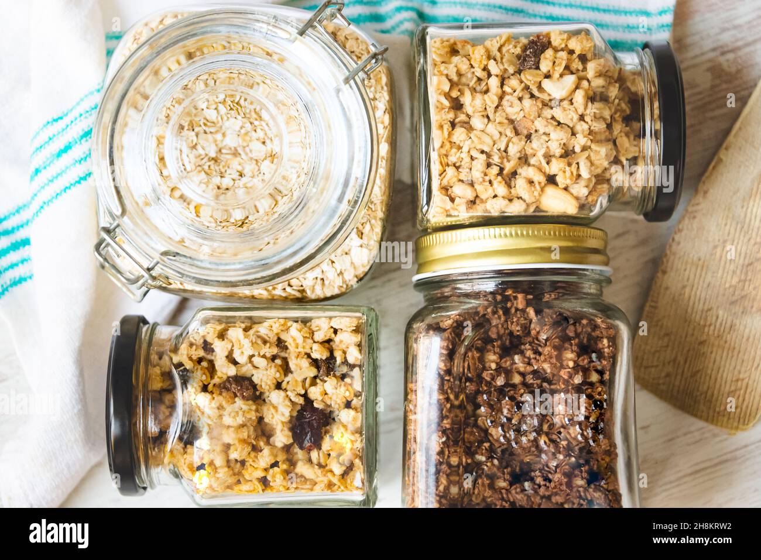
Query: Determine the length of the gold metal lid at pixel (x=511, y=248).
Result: I'd say 2.7 inches.
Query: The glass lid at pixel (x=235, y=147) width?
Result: Something like 4.0 inches.
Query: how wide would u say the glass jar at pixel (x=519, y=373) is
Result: I'd estimate 3.1 inches.
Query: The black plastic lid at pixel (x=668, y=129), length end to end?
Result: 2.5 inches, roughly.
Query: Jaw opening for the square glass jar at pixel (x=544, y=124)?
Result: It measures about 2.8 inches.
